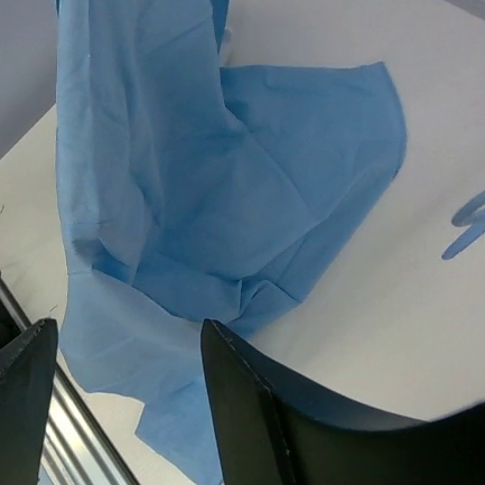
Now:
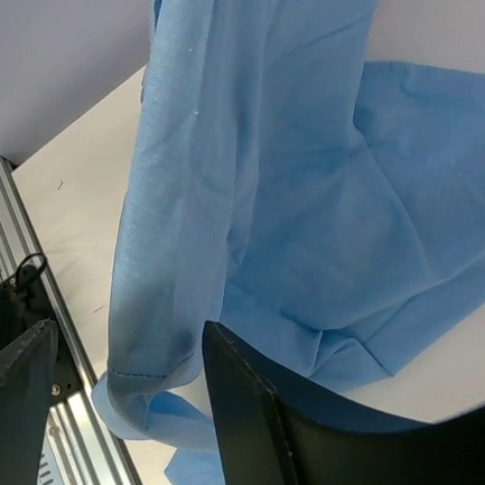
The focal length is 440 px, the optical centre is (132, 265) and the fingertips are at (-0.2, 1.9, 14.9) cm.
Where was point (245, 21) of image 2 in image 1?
[114, 15]
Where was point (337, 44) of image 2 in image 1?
[193, 40]
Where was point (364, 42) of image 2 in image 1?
[219, 44]
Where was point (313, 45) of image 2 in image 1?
[175, 41]
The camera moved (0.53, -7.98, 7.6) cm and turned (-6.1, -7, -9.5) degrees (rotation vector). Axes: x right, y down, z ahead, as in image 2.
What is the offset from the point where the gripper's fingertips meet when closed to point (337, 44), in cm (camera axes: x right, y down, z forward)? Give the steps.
Match in image 1: (193, 40)
Lens distortion: small
With the camera's turn undone = (193, 40) rotated by (6.1, 7, 9.5) degrees = (299, -11)
Disparity in y = -11 - 44 = -55 px
Pixels from centre = -11 - 265 = -276 px
Depth = (focal length * move down - pixels from centre * move ahead) / disparity = (440 * (-7.98) - (-276) * 7.6) / (-55) = (-3511.2 - (-2097.6)) / (-55) = -1413.6 / (-55) = 25.7 cm
Right of the camera ~ 12.1 cm
Down from the camera ~ -13.2 cm
From the fingertips = (right, down, depth) - fingertips = (12.1, -13.2, 25.7) - (-0.2, 1.9, 14.9) = (12.3, -15.1, 10.8) cm
Would closing now pinch that exact spot? no
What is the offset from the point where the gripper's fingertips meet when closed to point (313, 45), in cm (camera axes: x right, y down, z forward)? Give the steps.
Match in image 1: (175, 41)
Lens distortion: small
With the camera's turn undone = (175, 41) rotated by (6.1, 7, 9.5) degrees = (279, -12)
Disparity in y = -12 - 45 = -57 px
Pixels from centre = -12 - 265 = -277 px
Depth = (focal length * move down - pixels from centre * move ahead) / disparity = (440 * (-7.98) - (-277) * 7.6) / (-57) = (-3511.2 - (-2105.2)) / (-57) = -1406 / (-57) = 24.7 cm
Right of the camera ~ 10.2 cm
Down from the camera ~ -12.6 cm
From the fingertips = (right, down, depth) - fingertips = (10.2, -12.6, 24.7) - (-0.2, 1.9, 14.9) = (10.4, -14.5, 9.8) cm
Would closing now pinch that exact spot? no
